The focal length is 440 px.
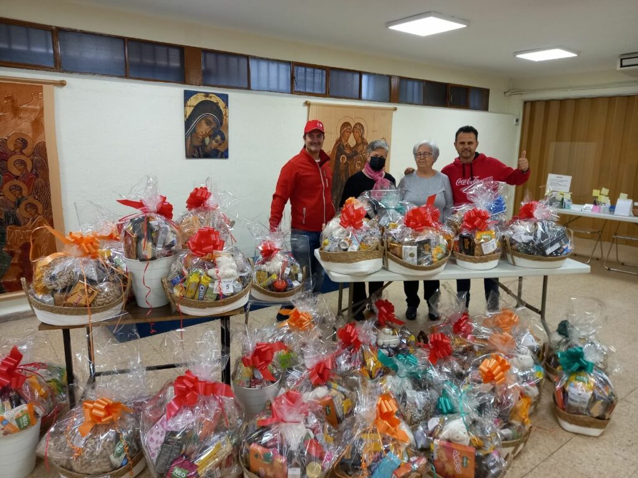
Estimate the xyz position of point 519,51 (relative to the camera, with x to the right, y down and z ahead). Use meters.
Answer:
(2.27, -2.13, 4.94)

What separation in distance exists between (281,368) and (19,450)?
109cm

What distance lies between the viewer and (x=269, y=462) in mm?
1545

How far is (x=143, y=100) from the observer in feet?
12.0

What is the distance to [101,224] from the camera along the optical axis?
2.01 meters

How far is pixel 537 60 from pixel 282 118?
3393 mm

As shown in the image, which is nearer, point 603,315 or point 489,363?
point 489,363

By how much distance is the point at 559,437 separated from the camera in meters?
2.08

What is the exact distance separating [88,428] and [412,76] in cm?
527

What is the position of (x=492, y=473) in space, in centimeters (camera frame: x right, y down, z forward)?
(66, 90, 166)

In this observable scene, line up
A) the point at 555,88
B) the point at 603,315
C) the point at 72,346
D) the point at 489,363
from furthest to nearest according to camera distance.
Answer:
the point at 555,88
the point at 72,346
the point at 603,315
the point at 489,363

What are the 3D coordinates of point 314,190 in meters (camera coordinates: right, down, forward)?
(-0.03, -0.34, 3.11)

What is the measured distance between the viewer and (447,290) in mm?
2676

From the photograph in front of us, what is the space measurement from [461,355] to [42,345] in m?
2.63

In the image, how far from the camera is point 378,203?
7.94 feet

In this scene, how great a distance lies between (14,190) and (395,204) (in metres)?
2.78

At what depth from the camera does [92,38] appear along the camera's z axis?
11.2 ft

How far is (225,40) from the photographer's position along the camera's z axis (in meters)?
4.07

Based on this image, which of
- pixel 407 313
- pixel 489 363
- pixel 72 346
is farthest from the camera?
pixel 407 313

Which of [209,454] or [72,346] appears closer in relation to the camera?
[209,454]

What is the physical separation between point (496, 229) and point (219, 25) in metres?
3.09

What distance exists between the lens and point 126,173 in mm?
3666

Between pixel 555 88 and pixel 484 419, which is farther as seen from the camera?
pixel 555 88
